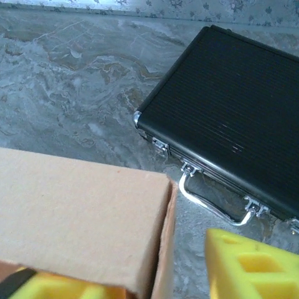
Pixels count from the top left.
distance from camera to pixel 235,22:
47.0 cm
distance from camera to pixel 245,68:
32.7 cm
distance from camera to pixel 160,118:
32.0 cm
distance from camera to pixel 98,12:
54.3 cm
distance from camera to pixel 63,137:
41.3 cm
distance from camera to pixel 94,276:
6.1 cm
